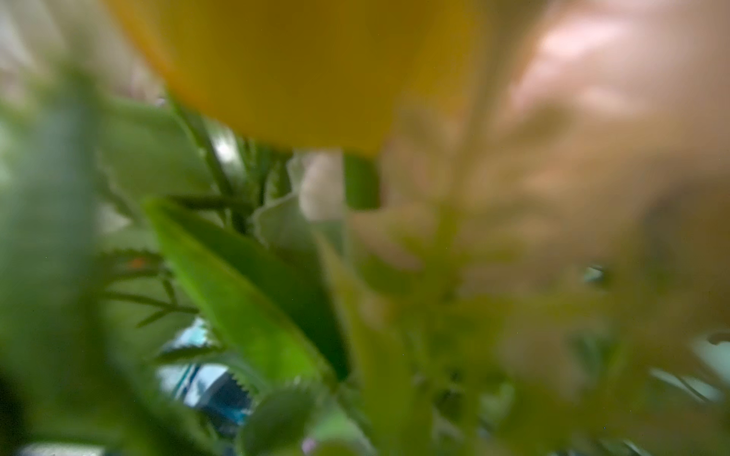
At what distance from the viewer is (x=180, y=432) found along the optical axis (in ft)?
0.205

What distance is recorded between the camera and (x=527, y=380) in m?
0.070

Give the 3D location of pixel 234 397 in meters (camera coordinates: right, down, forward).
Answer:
(-0.047, 0.055, 0.088)

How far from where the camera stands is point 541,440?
0.070 m

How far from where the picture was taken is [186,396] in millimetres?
123

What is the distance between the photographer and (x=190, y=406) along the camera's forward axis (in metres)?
0.070

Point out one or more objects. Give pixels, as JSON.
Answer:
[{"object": "yellow bloom", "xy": [295, 67]}]

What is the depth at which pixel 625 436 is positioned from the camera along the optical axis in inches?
2.93

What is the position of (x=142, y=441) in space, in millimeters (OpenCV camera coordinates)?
(-50, 44, 56)

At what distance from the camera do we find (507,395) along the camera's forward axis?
2.82 inches

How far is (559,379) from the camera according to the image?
70 millimetres
